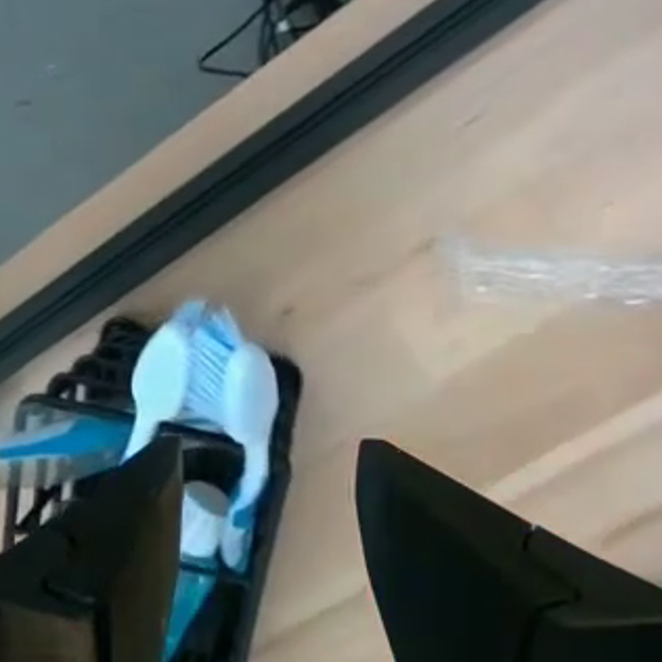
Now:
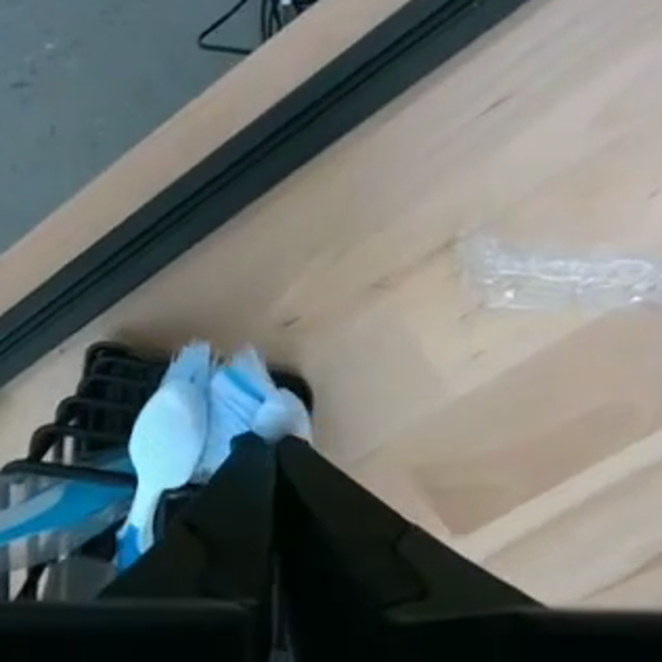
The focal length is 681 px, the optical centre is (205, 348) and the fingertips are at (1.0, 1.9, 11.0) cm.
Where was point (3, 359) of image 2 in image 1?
[21, 344]
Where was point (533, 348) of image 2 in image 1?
[503, 339]
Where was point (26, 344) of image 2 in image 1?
[42, 331]
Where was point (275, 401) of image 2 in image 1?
[244, 351]
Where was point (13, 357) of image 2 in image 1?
[30, 342]
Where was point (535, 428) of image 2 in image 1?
[506, 411]
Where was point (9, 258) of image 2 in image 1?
[28, 254]
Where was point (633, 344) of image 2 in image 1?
[591, 336]
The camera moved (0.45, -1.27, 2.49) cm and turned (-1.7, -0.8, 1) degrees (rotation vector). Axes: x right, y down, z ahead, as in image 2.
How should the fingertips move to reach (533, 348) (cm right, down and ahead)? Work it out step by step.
Match in image 1: (503, 339)
Lens distortion: small
Corrected for the turn = (503, 339) rotated by (1.7, 0.8, -1) degrees = (514, 313)
Parallax in y = 313 - 348 = -35 px
Pixels from centre = 313 - 348 = -35 px
Depth = (focal length × move down - pixels from centre × move ahead) / parallax = (681 × (-1.27) - (-35) × 2.49) / (-35) = (-864.87 - (-87.15)) / (-35) = -777.72 / (-35) = 22.2 cm
Right of the camera = (x - centre x) × depth / focal length = (533 - 205) × 22.2 / 681 = 10.7 cm
Down from the camera = (y - centre y) × depth / focal length = (348 - 348) × 22.2 / 681 = 0.0 cm
Offset = (right, down, depth) - fingertips = (10.7, 0.0, 22.2) - (1.0, 1.9, 11.0) = (9.7, -1.9, 11.2) cm
Would the fingertips close on that exact spot? no
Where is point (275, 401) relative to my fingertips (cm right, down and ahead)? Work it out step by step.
Match in image 1: (244, 351)
Lens distortion: small
Corrected for the turn = (244, 351) rotated by (1.7, 0.8, -1) degrees = (253, 330)
Parallax in y = 330 - 401 = -71 px
Pixels from centre = 330 - 348 = -18 px
Depth = (focal length × move down - pixels from centre × move ahead) / parallax = (681 × (-1.27) - (-18) × 2.49) / (-71) = (-864.87 - (-44.82)) / (-71) = -820.05 / (-71) = 11.5 cm
Right of the camera = (x - centre x) × depth / focal length = (275 - 205) × 11.5 / 681 = 1.2 cm
Down from the camera = (y - centre y) × depth / focal length = (401 - 348) × 11.5 / 681 = 0.9 cm
Offset = (right, down, depth) - fingertips = (1.2, 0.9, 11.5) - (1.0, 1.9, 11.0) = (0.2, -1.0, 0.5) cm
Would the fingertips close on that exact spot? maybe
